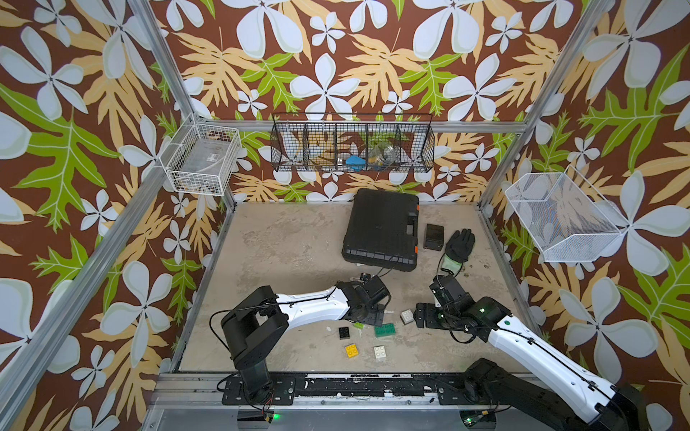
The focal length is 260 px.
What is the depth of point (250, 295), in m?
0.49
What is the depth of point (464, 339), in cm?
85.0
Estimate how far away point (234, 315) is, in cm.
48.5
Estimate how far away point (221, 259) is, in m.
1.05
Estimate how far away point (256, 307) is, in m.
0.46
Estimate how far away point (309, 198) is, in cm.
125.9
